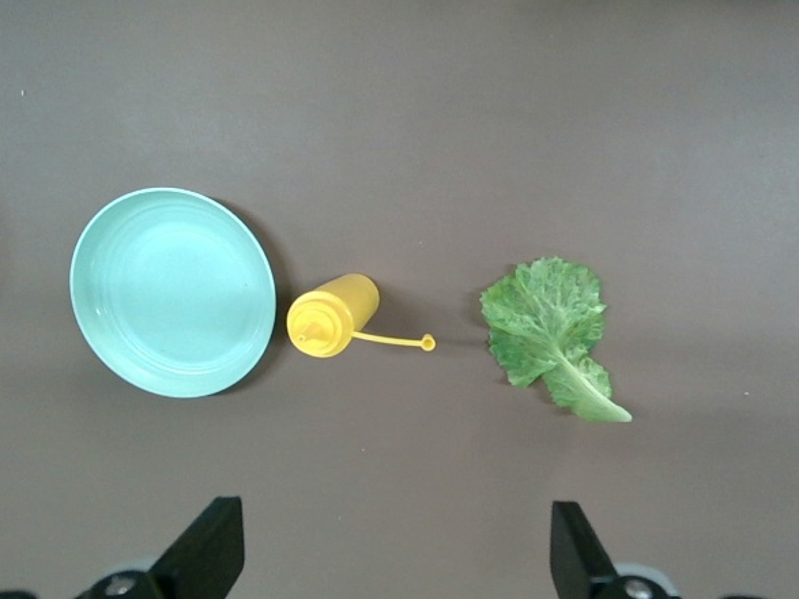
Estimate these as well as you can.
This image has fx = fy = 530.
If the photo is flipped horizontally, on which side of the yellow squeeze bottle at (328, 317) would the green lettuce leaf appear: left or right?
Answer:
Left
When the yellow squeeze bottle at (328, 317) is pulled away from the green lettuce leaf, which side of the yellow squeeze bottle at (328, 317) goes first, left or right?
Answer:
Left
